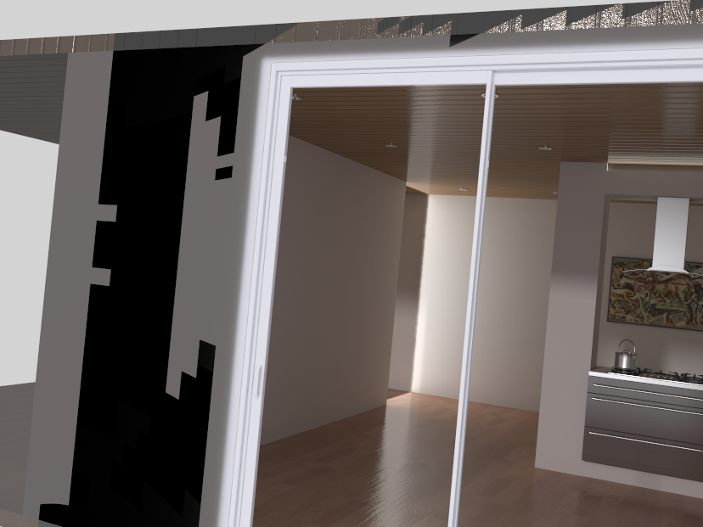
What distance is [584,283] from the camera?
6.46 metres

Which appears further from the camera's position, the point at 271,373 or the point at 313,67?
the point at 271,373

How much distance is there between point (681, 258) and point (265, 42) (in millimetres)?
4101

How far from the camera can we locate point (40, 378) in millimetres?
4427

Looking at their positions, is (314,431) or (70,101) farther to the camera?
(314,431)

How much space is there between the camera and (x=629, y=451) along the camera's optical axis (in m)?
6.16

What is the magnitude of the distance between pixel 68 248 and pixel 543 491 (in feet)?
12.8

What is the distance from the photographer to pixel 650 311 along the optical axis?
8928mm

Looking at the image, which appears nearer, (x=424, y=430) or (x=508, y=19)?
(x=508, y=19)

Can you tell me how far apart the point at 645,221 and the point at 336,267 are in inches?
158

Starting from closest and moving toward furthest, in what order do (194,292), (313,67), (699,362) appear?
(313,67)
(194,292)
(699,362)

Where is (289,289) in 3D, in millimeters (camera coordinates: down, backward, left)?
(236, -6783, 551)

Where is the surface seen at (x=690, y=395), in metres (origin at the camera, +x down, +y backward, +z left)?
(1.07, -5.98, -2.73)

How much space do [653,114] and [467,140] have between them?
5.67 ft

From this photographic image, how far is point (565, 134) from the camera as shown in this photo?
5.41 metres

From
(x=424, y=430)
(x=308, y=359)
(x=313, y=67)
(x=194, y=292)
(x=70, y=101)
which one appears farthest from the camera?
(x=424, y=430)

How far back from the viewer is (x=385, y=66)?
357 cm

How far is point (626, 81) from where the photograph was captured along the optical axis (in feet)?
10.3

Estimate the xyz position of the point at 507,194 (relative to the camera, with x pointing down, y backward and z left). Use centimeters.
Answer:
(-87, -944, -197)

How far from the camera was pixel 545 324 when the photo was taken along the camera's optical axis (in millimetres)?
9475

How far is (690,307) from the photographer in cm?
873

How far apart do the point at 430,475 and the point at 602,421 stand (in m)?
1.54

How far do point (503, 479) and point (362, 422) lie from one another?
7.06 feet
